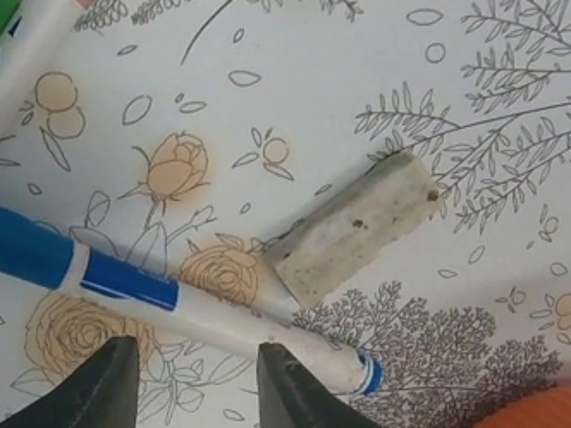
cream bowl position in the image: cream bowl not found
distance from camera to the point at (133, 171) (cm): 18.4
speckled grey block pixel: (349, 231)
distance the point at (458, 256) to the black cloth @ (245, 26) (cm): can't see any black cloth
